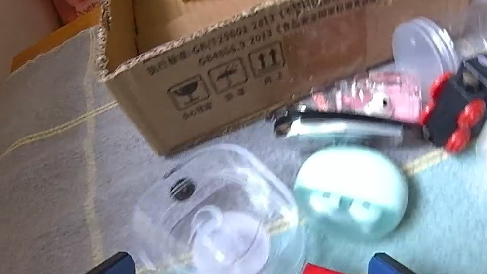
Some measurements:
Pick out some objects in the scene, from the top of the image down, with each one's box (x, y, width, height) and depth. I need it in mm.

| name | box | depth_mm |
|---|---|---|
| clear plastic lid | [392, 17, 67, 85] | 185 |
| mint green round case | [294, 146, 114, 93] | 171 |

